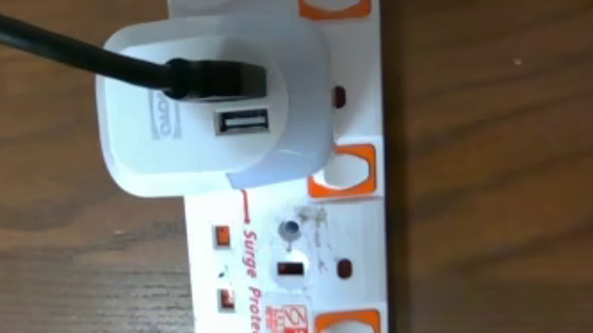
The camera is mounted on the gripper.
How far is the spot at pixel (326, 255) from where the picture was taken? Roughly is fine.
7 in

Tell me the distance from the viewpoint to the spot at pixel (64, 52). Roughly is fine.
4 in

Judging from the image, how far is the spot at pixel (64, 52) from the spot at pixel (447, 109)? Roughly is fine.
5 in

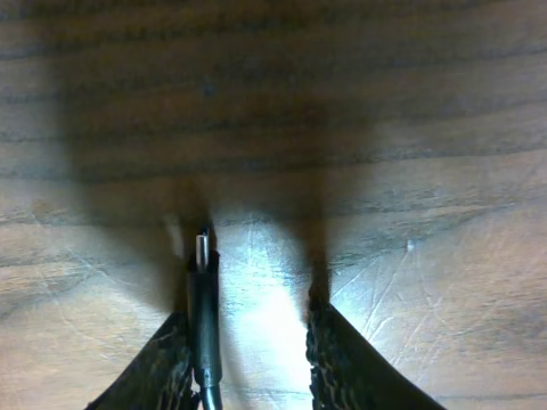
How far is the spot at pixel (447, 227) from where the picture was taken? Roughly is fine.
3 in

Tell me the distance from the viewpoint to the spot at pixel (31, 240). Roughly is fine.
3 in

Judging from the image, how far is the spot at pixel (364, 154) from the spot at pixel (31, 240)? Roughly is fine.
3 in

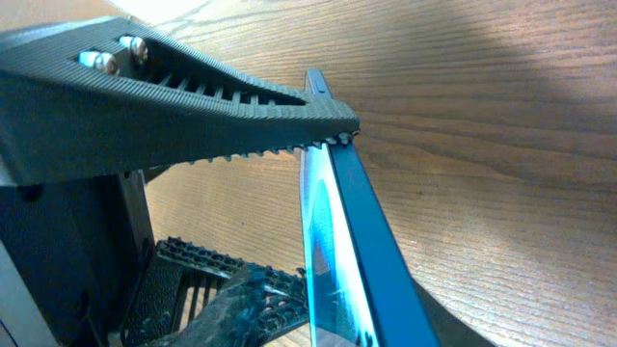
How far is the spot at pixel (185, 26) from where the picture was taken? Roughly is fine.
22 in

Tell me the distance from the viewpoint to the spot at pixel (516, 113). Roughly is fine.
8 in

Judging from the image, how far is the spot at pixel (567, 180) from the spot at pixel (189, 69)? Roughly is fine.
8 in

